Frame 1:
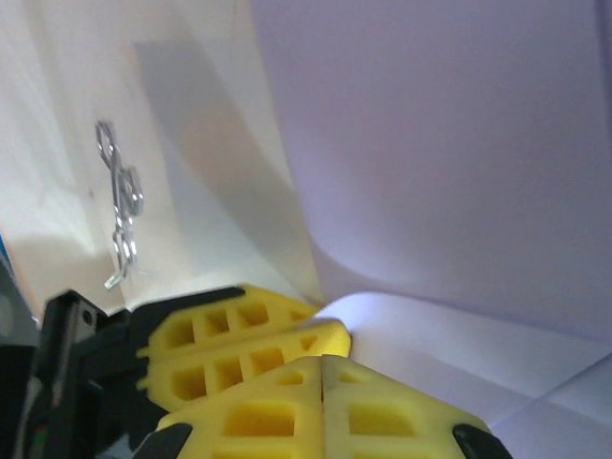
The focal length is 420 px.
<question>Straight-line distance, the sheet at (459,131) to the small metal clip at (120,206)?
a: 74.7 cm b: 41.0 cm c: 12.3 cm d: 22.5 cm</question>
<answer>b: 41.0 cm</answer>
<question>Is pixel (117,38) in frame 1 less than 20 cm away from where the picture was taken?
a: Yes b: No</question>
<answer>b: No</answer>
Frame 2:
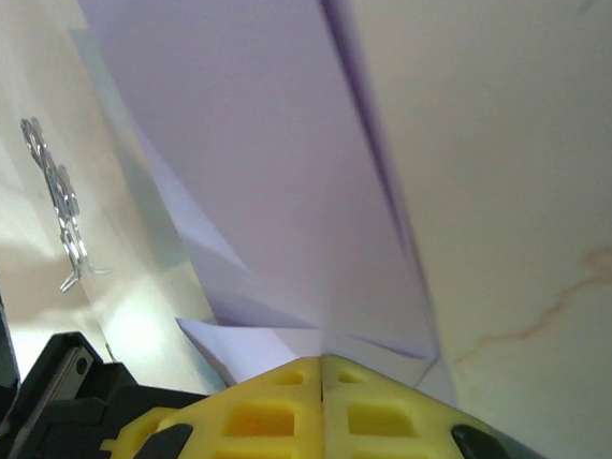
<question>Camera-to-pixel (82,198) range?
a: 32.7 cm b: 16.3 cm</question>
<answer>a: 32.7 cm</answer>
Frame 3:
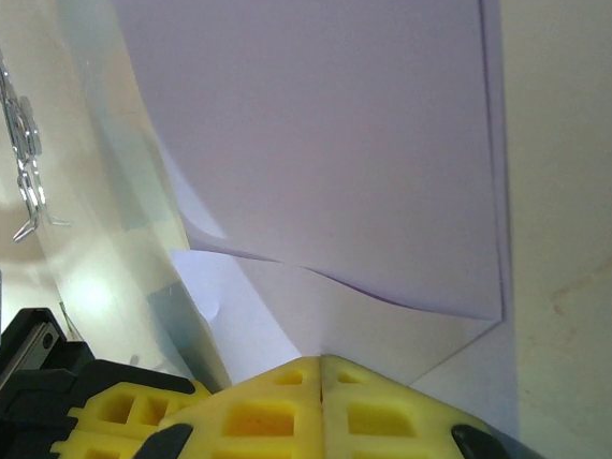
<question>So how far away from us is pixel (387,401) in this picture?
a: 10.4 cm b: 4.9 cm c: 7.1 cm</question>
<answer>c: 7.1 cm</answer>
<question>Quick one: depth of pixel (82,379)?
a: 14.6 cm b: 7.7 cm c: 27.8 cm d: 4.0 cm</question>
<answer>a: 14.6 cm</answer>
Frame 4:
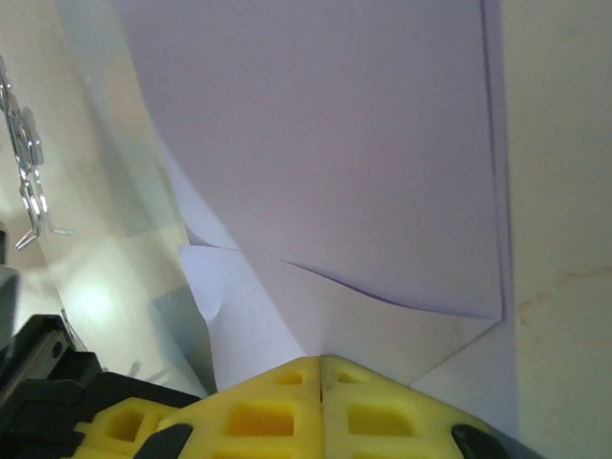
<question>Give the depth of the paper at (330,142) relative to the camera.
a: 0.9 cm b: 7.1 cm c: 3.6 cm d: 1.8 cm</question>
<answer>b: 7.1 cm</answer>
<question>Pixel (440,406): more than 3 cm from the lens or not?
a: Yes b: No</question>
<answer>a: Yes</answer>
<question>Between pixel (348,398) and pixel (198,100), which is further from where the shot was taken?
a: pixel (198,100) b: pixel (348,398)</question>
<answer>a: pixel (198,100)</answer>
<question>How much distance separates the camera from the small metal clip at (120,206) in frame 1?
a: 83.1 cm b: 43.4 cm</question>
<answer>b: 43.4 cm</answer>
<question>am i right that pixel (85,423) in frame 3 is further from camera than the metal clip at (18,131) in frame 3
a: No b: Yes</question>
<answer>a: No</answer>
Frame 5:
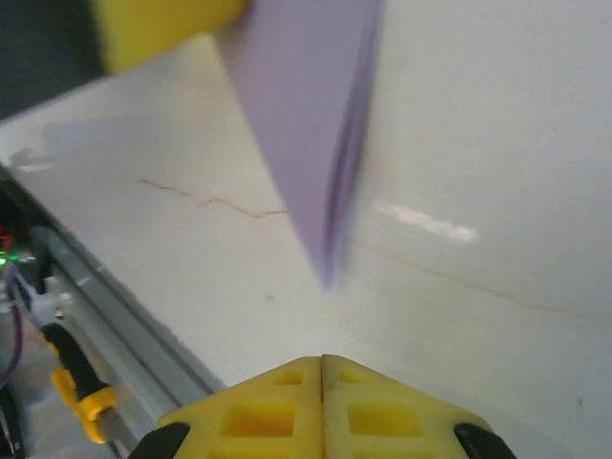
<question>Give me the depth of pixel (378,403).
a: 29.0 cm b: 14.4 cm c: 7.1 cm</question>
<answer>c: 7.1 cm</answer>
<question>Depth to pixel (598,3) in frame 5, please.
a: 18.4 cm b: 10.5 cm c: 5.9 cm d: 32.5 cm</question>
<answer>c: 5.9 cm</answer>
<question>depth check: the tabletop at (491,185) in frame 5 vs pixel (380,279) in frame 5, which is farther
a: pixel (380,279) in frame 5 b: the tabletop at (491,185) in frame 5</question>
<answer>a: pixel (380,279) in frame 5</answer>
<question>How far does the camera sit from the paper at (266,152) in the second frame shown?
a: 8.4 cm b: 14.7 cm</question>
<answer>a: 8.4 cm</answer>
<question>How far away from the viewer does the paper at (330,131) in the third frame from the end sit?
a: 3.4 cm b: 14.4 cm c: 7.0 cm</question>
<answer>c: 7.0 cm</answer>
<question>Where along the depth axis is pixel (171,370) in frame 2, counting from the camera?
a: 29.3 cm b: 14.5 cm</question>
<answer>a: 29.3 cm</answer>
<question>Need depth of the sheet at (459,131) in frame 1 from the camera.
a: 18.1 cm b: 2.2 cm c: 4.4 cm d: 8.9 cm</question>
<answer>d: 8.9 cm</answer>
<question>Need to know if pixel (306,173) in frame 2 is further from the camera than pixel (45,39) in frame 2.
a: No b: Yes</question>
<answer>a: No</answer>
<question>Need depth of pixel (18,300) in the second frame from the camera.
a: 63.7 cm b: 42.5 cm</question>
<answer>a: 63.7 cm</answer>
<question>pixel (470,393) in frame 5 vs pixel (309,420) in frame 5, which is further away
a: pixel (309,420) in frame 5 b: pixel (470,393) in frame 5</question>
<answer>b: pixel (470,393) in frame 5</answer>
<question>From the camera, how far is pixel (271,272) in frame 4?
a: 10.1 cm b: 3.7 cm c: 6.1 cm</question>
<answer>a: 10.1 cm</answer>
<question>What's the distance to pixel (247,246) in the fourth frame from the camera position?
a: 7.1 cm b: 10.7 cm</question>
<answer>b: 10.7 cm</answer>
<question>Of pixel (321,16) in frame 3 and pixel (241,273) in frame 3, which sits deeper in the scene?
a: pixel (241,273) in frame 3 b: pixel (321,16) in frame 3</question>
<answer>a: pixel (241,273) in frame 3</answer>
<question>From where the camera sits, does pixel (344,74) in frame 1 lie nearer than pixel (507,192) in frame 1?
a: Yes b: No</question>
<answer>b: No</answer>
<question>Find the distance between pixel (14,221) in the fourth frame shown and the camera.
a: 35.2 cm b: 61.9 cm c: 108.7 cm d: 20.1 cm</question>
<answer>b: 61.9 cm</answer>
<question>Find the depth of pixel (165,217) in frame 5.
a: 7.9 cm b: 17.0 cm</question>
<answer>b: 17.0 cm</answer>
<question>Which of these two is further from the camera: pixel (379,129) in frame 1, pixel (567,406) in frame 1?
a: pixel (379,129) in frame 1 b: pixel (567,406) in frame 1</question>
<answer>a: pixel (379,129) in frame 1</answer>
